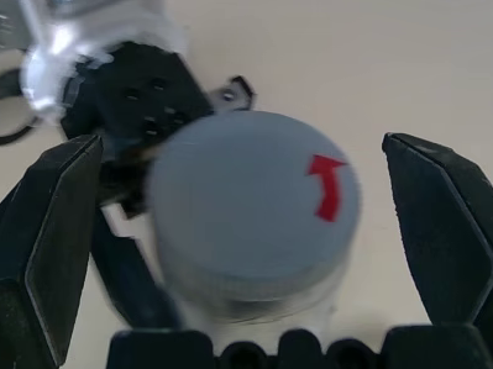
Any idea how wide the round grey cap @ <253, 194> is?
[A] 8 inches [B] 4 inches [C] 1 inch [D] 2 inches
D

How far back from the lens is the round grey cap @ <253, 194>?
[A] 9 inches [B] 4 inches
B

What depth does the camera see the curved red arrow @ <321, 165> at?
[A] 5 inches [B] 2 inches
A

